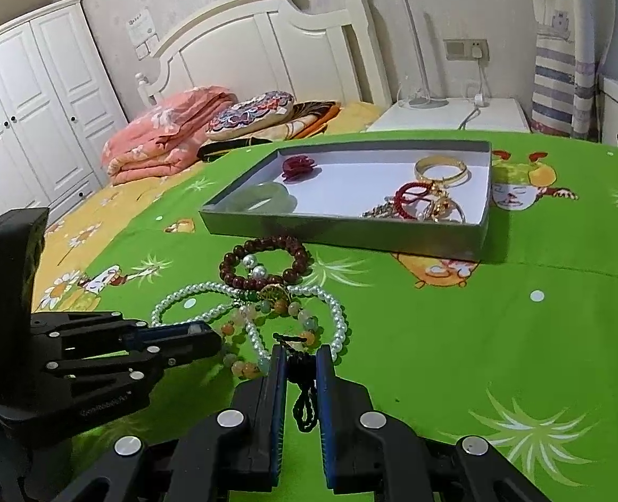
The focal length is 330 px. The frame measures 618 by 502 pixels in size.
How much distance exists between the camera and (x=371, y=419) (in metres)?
0.071

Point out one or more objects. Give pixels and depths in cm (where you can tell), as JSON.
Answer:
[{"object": "black cord necklace", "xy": [306, 398]}, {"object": "green bangle", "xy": [265, 196]}, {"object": "white pearl necklace", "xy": [335, 319]}, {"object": "nightstand", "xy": [452, 116], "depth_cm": 92.8}, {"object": "multicoloured bead bracelet", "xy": [275, 319]}, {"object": "gold bangle", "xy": [442, 170]}]

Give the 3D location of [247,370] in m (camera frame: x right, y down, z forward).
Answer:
(-0.038, 0.075, 0.195)

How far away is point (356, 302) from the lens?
22.4 cm

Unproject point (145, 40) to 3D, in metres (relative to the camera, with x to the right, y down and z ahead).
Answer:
(-1.021, -1.377, 1.593)

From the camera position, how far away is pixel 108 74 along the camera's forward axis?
1905 millimetres

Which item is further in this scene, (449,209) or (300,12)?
(300,12)

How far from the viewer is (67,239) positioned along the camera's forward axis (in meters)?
1.179

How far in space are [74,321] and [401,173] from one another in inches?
13.44

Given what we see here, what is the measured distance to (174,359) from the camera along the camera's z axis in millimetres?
174

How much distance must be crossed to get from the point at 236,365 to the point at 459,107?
45.12 inches

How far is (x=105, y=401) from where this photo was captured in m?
0.115

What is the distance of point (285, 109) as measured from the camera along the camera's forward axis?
1110 mm

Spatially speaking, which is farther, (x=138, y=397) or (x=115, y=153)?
(x=115, y=153)

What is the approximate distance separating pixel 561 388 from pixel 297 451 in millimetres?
148

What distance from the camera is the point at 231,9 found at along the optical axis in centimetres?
122.2

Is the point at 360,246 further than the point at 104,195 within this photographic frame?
No

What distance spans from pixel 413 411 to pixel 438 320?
0.063 m
